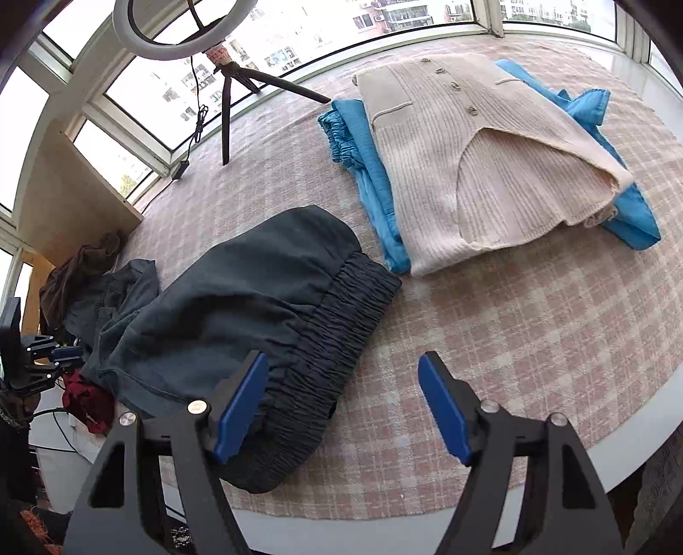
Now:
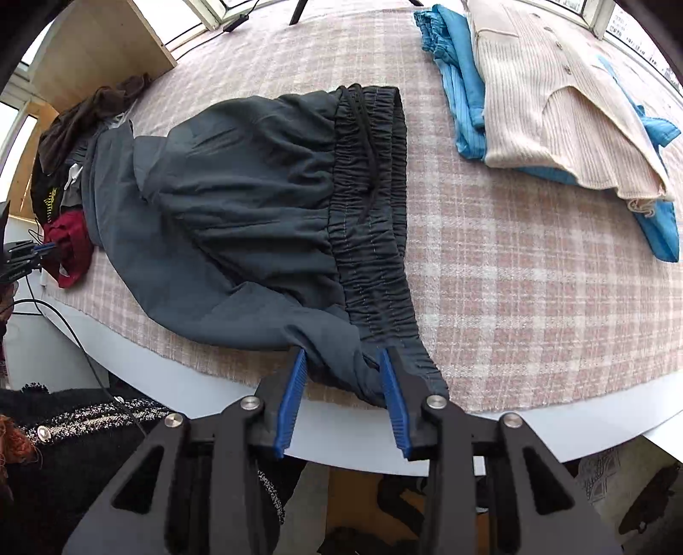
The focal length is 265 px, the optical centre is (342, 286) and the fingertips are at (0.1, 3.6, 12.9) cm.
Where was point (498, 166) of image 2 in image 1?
[427, 274]
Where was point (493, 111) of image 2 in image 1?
[404, 219]
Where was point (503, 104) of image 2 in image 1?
[411, 205]
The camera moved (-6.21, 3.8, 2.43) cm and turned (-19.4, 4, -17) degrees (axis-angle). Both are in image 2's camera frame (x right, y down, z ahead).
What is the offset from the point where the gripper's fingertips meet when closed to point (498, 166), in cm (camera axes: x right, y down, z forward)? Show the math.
Match in image 1: (427, 274)
Lens distortion: too large to triangulate
Depth ~ 16.5 cm
Right of the camera ~ 12.2 cm
Down from the camera ~ -9.4 cm
Offset = (right, down, depth) - fingertips = (12.2, -9.4, 16.5) - (0.1, 3.6, 12.9) = (12.1, -13.0, 3.6) cm
Between the fingers? no
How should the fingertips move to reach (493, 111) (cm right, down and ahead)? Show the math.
Match in image 1: (404, 219)
Lens distortion: too large to triangulate
Depth ~ 14.9 cm
Right of the camera ~ 11.9 cm
Down from the camera ~ -13.8 cm
Offset = (right, down, depth) - fingertips = (11.9, -13.8, 14.9) - (0.1, 3.6, 12.9) = (11.8, -17.4, 2.0) cm
Between the fingers? no
